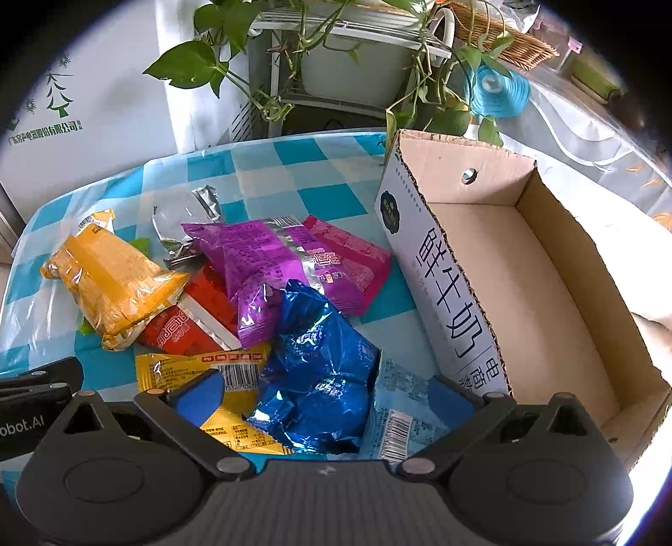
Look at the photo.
Can you estimate how far the red packet @ (186, 327) is from the pale blue packet @ (401, 404)? ~13.8 centimeters
Estimate how far from the lens the cardboard box @ (531, 271) is. ~28.3 centimeters
Farther one, the pink packet @ (354, 262) or the purple bag @ (250, 271)? the pink packet
How far off is the spot at (290, 196) from whoever took this picture? ~31.7 centimeters
Depth comparison between the crumpled blue bag @ (324, 374) and the silver wrapper @ (181, 214): which is farther? the silver wrapper
What depth would a depth sensor at the camera report for the red packet @ (186, 327)? ~18.2 centimeters
The pink packet @ (354, 262) and the silver wrapper @ (181, 214): distance? ~14.9 centimeters
